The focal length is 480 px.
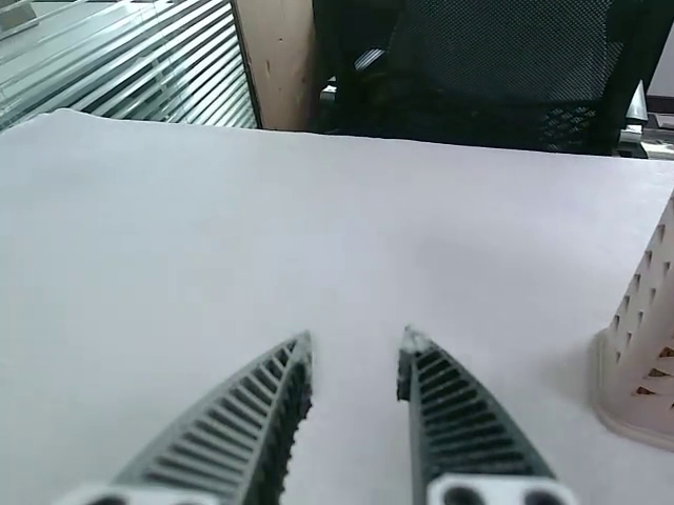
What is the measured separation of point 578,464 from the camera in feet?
0.734

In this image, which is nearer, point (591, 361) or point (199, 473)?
point (199, 473)

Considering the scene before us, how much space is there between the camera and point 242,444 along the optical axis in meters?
0.088

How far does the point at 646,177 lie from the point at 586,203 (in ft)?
0.218

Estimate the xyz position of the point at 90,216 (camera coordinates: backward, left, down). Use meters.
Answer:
(-0.361, 0.178, -0.023)

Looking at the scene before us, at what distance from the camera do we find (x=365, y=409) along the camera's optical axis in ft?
0.806

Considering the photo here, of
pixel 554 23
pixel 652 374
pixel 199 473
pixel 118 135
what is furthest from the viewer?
pixel 554 23

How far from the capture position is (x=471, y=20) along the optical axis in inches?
23.18

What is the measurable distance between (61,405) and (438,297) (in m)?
0.219

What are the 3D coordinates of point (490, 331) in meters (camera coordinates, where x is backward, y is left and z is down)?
(-0.276, -0.094, 0.049)

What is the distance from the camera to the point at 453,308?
0.947ft

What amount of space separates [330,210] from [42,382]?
0.687 ft

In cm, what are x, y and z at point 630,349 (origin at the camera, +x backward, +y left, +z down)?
(-21.2, -13.4, 4.5)

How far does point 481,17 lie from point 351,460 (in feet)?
1.805

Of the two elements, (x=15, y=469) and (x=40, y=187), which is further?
(x=40, y=187)

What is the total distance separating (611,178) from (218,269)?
1.003 ft

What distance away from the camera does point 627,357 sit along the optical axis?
21.6 centimetres

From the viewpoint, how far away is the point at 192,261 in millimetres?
324

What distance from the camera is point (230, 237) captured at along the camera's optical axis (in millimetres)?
340

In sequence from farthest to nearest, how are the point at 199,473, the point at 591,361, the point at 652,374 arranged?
1. the point at 591,361
2. the point at 652,374
3. the point at 199,473

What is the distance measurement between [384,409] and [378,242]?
0.121 m

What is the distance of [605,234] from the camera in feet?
1.080
